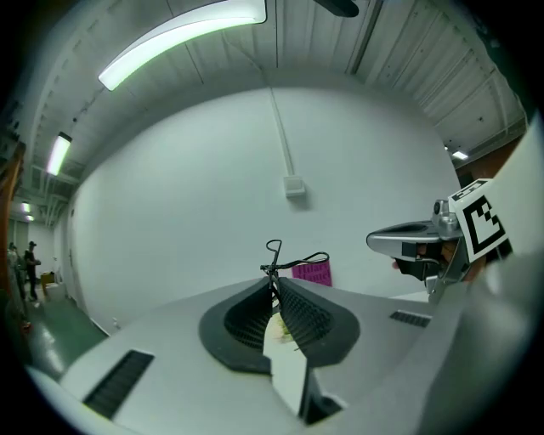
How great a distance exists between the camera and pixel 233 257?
0.550 meters

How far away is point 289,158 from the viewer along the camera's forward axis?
0.602 meters

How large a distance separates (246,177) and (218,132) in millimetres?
383

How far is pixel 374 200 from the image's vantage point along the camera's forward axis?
1.838 feet

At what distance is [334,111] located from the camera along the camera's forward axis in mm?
651

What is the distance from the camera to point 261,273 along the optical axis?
536 millimetres

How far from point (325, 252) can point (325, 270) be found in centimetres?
8.2

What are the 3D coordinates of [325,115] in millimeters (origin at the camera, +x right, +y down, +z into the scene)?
(329, -642, 646)

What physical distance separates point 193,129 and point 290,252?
0.958 meters

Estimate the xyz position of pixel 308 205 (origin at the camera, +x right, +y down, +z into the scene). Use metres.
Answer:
(0.161, -0.055, 0.570)

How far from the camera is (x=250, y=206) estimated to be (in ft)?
1.901

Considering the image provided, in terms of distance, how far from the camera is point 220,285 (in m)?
0.532

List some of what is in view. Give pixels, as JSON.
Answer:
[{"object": "curler", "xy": [291, 264]}]

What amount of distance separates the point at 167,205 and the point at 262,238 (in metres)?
0.569

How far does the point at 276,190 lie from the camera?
1.919 ft

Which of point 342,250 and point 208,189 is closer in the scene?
point 342,250

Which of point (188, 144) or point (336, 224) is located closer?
point (336, 224)

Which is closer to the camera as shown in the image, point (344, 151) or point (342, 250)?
point (342, 250)
